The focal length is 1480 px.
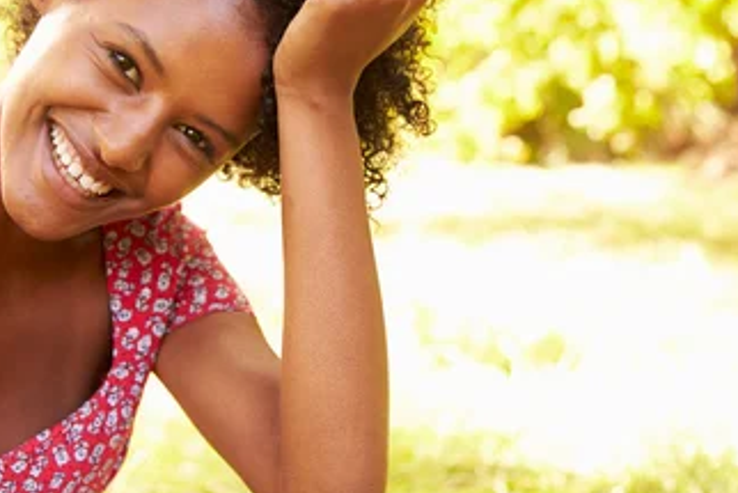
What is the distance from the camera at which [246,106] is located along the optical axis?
6.29 ft

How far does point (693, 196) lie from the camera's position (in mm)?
11161

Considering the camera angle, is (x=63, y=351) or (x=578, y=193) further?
(x=578, y=193)

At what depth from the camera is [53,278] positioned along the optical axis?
215cm

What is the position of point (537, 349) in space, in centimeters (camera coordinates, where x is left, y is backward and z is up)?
(-52, -453, -32)

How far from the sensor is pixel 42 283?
7.00 feet

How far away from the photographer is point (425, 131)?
2300 mm

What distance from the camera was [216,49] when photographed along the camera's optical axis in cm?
187

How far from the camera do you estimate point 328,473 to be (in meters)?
1.93

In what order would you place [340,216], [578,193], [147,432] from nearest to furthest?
[340,216] < [147,432] < [578,193]

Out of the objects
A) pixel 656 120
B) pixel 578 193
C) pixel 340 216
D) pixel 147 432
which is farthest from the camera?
pixel 578 193

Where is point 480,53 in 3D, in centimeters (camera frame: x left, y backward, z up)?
(-88, -1158, 152)

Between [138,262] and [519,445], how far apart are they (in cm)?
176

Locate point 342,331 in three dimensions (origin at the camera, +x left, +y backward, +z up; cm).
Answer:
(3, -193, -11)

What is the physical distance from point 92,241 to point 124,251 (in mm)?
52

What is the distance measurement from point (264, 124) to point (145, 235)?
33 cm

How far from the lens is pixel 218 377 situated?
85.1 inches

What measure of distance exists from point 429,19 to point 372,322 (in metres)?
0.73

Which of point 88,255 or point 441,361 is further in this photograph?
point 441,361

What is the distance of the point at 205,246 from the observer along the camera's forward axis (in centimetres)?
229

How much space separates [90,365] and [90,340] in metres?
0.04

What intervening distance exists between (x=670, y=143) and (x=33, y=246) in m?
15.0
